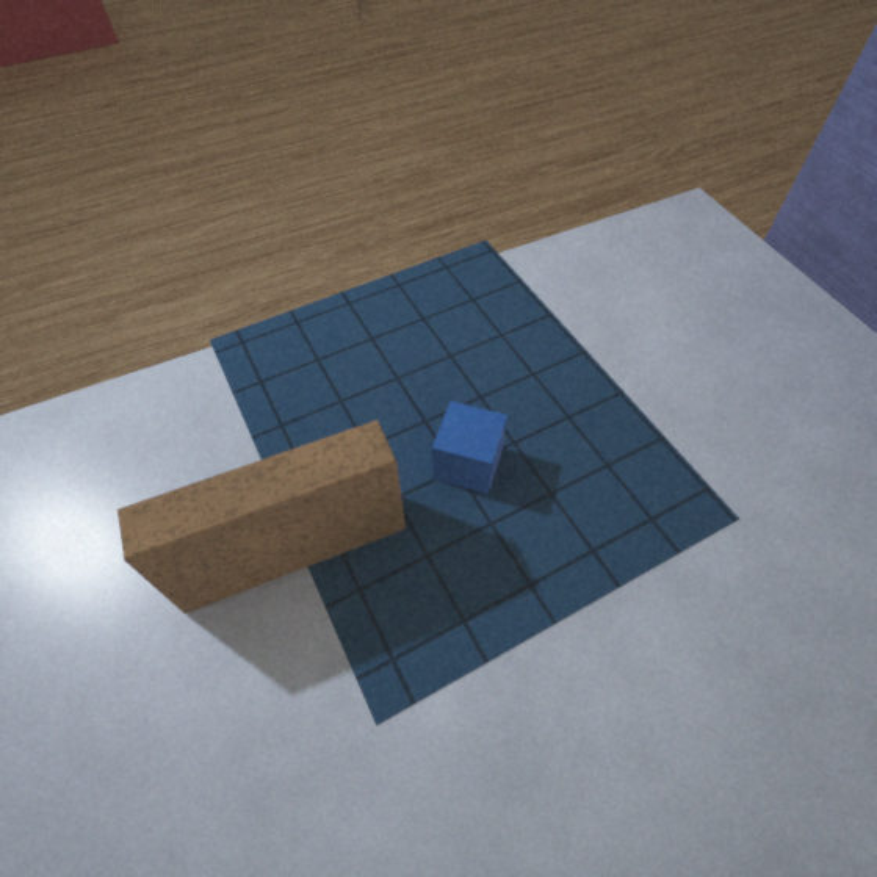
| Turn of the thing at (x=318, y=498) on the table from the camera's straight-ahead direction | 68° |
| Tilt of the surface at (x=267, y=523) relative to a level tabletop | 90° |
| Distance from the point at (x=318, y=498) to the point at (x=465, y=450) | 10 centimeters |
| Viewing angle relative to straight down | 34° |
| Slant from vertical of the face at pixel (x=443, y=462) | 0° |
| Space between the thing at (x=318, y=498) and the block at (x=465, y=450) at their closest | 3 centimeters |
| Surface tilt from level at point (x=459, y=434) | 0° |
